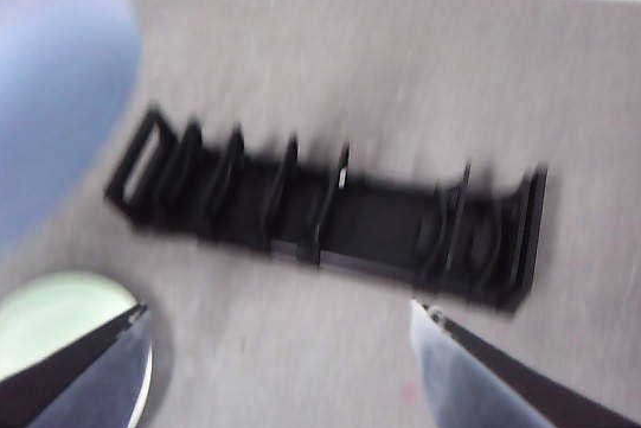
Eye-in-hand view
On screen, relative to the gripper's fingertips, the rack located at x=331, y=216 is higher.
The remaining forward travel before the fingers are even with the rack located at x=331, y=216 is 16.3 in.
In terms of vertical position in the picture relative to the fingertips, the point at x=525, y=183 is further up.
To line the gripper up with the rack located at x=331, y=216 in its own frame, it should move 1.6 in to the right and 5.2 in down.
